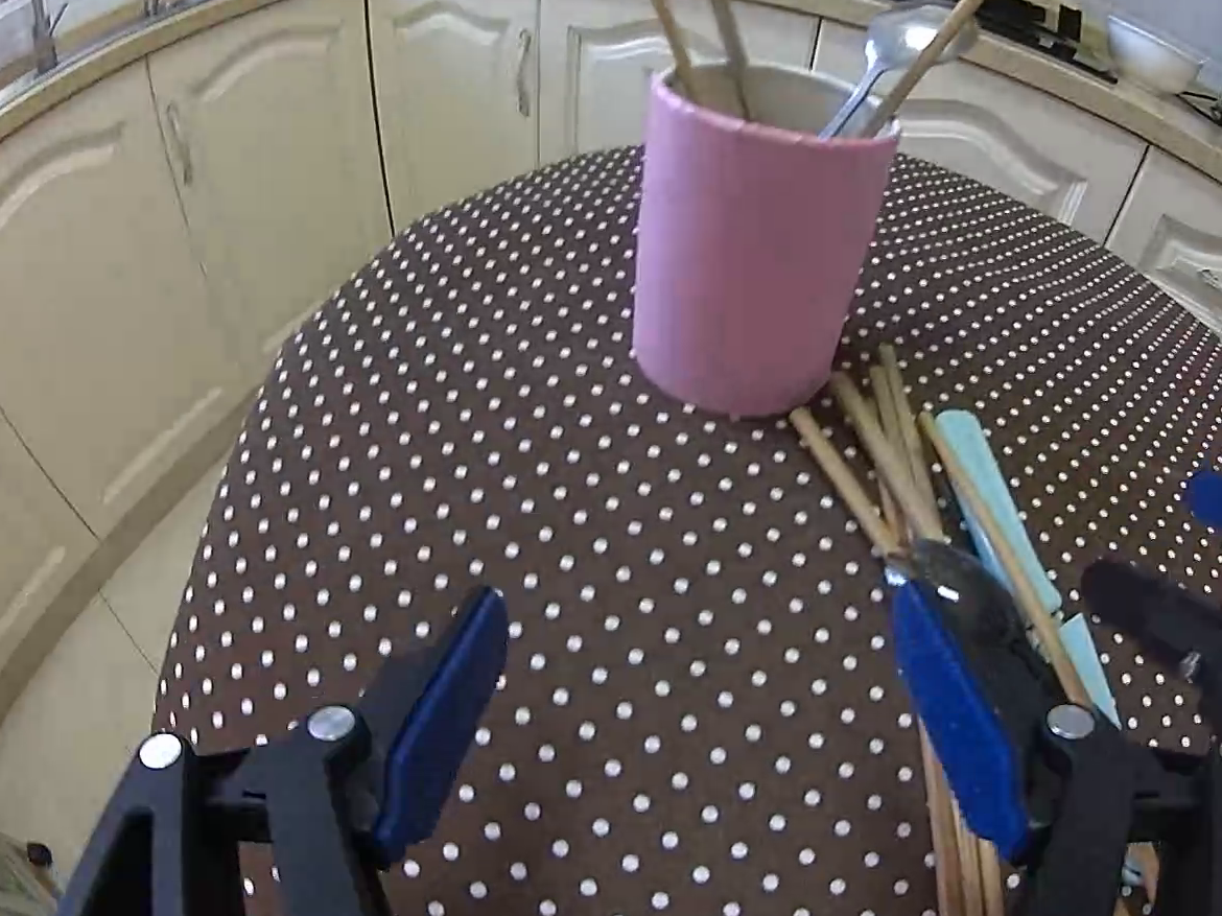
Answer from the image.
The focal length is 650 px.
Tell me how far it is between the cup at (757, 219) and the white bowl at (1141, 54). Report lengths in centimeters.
~83.1 cm
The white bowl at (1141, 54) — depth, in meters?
~0.596 m
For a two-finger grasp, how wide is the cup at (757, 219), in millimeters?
~76 mm
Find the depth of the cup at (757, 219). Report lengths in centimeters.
~17.9 cm
